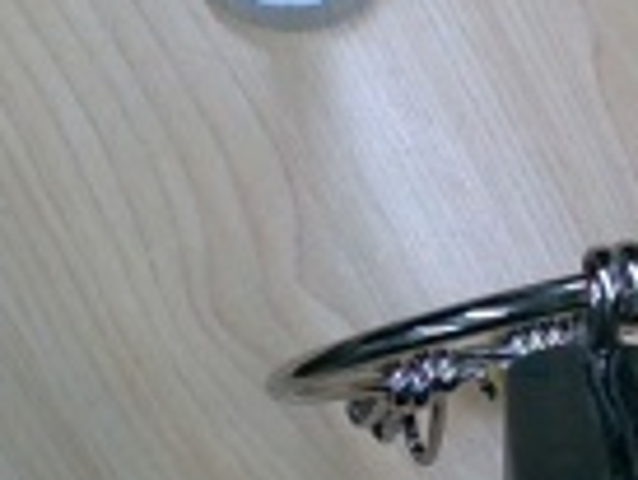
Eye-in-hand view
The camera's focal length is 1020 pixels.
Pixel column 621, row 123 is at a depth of 29.1 cm.
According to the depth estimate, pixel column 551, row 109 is 29.3 cm from the camera.
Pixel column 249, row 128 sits 29.6 cm from the camera.
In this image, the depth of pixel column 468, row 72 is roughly 29.6 cm.
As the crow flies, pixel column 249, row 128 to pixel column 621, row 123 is 10.6 cm.
